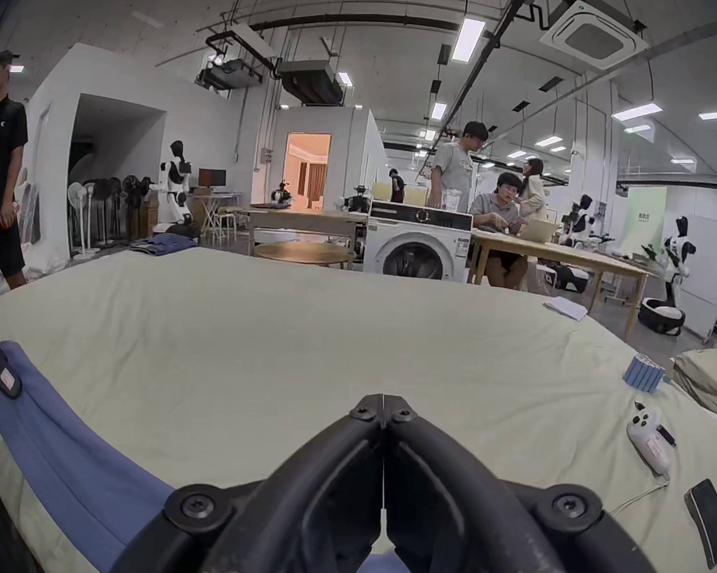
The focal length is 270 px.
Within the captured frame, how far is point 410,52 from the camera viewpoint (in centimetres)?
499.6

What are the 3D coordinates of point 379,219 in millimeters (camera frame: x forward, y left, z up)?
(1421, -112, 365)

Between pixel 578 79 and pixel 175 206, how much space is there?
8.855 meters

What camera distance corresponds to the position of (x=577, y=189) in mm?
4607

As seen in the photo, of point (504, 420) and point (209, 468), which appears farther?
point (504, 420)

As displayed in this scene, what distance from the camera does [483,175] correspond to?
23.804 feet

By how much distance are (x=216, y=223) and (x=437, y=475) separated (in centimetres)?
504.8

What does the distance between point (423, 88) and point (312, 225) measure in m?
7.757

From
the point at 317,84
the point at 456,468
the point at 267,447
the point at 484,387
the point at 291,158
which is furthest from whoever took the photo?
the point at 291,158

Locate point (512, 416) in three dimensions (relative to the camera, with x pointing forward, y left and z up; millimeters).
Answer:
(324, -223, -197)

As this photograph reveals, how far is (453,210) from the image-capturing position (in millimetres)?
1427

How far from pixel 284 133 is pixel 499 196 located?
5.721 metres

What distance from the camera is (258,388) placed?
0.356 meters

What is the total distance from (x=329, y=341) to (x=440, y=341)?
0.754 ft

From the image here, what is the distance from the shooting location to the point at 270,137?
569.1 cm

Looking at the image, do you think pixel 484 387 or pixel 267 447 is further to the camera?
pixel 484 387

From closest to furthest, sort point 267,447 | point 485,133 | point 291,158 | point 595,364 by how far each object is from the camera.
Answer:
1. point 267,447
2. point 595,364
3. point 485,133
4. point 291,158

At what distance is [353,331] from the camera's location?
55.6cm

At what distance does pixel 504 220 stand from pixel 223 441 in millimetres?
2231

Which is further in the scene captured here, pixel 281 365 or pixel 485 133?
pixel 485 133

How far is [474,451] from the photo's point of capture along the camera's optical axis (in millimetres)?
271

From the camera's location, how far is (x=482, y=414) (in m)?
0.334

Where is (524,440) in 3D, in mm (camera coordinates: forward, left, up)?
(277, -219, -212)
